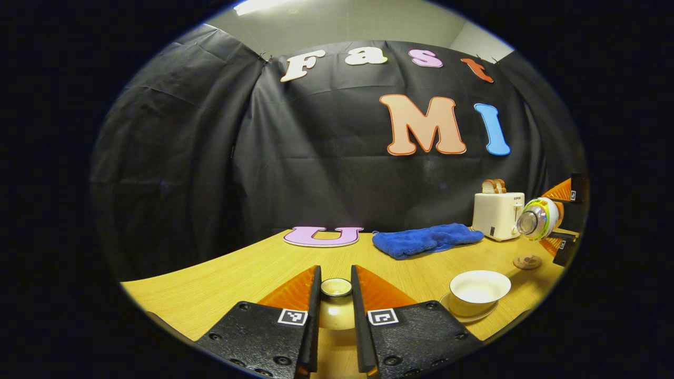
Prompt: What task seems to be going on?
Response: Handling items on a table with two grippers.

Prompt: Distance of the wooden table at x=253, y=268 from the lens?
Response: 31.3 cm

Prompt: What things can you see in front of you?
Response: Large colored letters, a black curtain, a blue cloth, a toaster with bread, a white bowl, a can, grippers and a wooden table.

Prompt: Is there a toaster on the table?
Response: Yes, there is a white toaster on the table.

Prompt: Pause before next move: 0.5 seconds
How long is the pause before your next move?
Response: The pause before my next move is 0.5 seconds.

